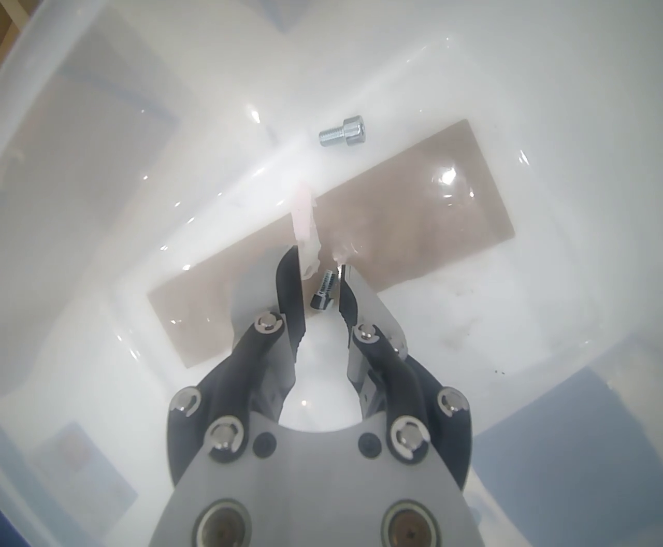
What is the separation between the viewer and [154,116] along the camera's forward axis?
0.482ft

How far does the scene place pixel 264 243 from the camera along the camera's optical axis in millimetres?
147

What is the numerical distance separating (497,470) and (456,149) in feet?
0.608

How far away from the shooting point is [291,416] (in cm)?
16.4

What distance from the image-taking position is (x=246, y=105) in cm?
13.5

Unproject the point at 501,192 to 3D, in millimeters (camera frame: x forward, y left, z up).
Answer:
(117, -87, 40)

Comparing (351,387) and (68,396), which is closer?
(351,387)

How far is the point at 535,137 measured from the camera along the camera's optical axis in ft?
0.361

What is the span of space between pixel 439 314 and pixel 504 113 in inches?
4.05

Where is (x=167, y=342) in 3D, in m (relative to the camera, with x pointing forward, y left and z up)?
(0.176, 0.112, -0.049)

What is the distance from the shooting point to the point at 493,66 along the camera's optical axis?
0.109 meters

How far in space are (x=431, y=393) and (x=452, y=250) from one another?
78 mm

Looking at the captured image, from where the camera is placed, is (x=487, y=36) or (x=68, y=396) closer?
(x=487, y=36)

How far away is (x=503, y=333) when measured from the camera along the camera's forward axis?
0.419 ft

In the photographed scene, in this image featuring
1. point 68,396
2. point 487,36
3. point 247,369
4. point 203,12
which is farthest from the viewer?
point 68,396

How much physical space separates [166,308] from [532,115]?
23.8cm

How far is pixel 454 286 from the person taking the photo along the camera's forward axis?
129mm
